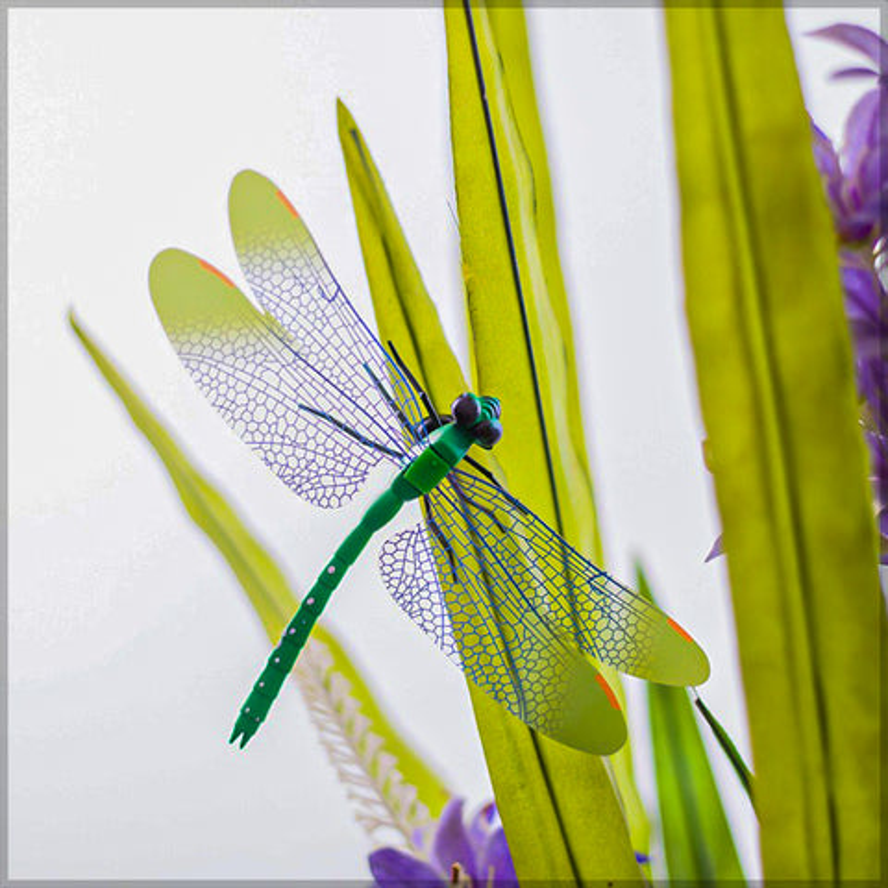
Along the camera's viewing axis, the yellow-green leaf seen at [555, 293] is 24.1cm out.
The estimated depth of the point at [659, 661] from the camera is 21.1cm.
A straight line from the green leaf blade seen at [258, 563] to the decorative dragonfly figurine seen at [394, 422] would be 4.0cm long.
